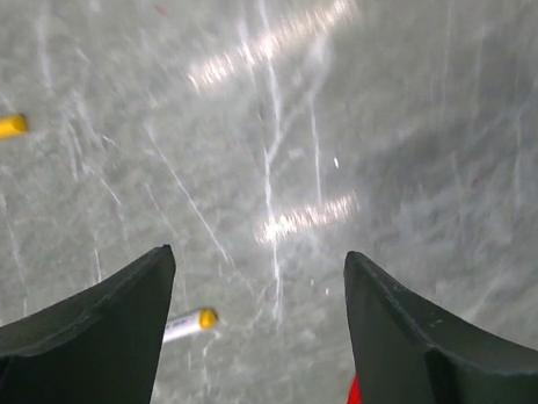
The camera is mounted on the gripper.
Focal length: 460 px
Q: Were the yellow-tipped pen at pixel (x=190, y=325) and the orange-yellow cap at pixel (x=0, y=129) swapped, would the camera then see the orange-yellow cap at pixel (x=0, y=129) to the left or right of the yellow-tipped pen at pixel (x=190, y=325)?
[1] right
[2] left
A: [1] right
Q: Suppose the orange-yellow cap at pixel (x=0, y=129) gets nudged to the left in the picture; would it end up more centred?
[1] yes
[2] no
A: [2] no
